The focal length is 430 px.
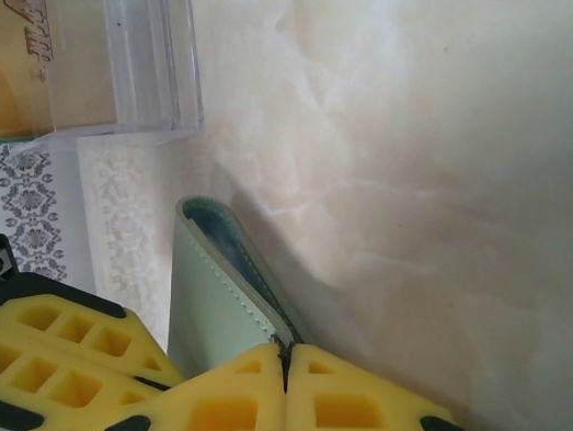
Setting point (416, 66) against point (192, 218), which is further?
point (192, 218)

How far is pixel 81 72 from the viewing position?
0.17 m

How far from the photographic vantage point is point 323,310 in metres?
0.10

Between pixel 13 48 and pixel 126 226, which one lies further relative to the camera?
pixel 126 226

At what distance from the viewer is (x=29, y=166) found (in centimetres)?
62.5

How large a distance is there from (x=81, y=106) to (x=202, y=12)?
0.07 meters

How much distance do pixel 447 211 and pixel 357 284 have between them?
28 millimetres

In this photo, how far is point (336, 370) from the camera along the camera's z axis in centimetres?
7.8

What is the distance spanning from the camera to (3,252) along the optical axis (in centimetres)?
17.2

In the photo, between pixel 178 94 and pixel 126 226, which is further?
pixel 126 226

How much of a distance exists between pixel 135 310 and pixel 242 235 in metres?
0.25

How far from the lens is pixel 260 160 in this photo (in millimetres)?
117

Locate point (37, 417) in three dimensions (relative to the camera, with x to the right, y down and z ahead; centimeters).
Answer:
(-5.9, 4.7, 10.1)

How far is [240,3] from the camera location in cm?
11.3

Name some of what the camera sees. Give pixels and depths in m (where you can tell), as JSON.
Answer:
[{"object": "orange-yellow card", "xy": [34, 37], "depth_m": 0.166}, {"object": "clear case", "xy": [155, 48]}]

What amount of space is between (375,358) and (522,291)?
37 millimetres

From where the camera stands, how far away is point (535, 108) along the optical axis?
52mm

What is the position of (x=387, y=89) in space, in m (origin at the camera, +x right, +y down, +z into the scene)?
(0.017, -0.021, 0.073)
